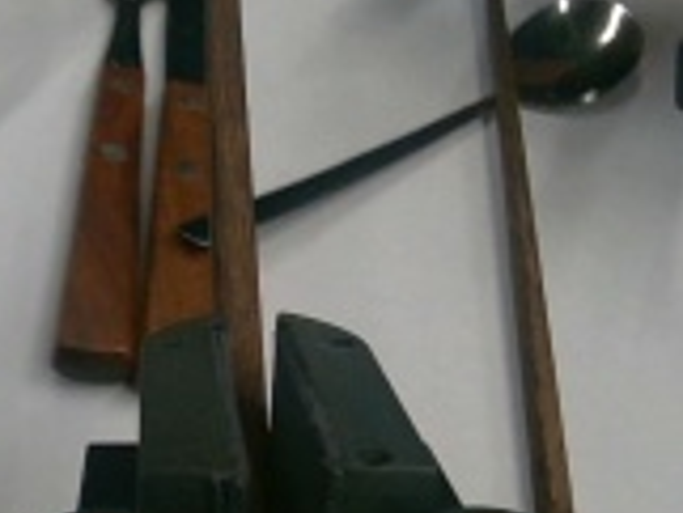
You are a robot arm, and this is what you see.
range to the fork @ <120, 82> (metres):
0.24
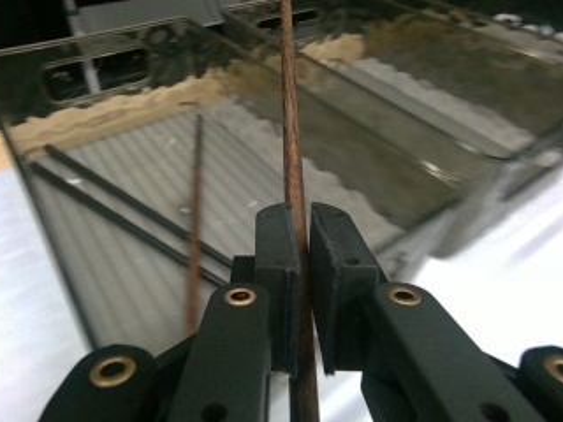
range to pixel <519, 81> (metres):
0.30
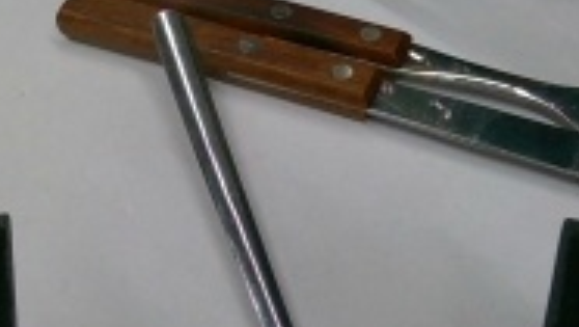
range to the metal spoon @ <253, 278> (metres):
0.15
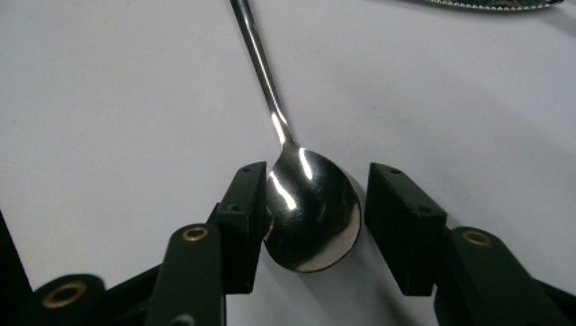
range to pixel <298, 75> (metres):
0.14
